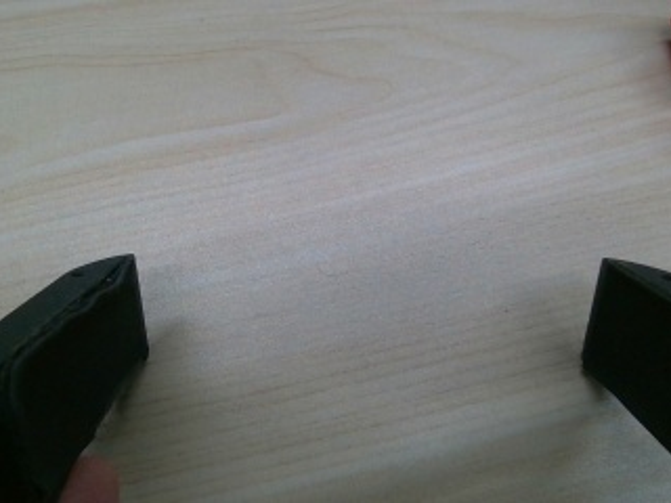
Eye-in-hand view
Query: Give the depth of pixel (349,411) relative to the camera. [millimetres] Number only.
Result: 93
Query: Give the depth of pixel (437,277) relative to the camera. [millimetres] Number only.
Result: 106
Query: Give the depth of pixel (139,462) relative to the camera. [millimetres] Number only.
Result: 88
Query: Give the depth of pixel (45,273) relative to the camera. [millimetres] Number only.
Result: 105
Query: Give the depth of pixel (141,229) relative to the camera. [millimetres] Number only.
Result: 110
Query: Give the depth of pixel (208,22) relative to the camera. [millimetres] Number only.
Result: 143
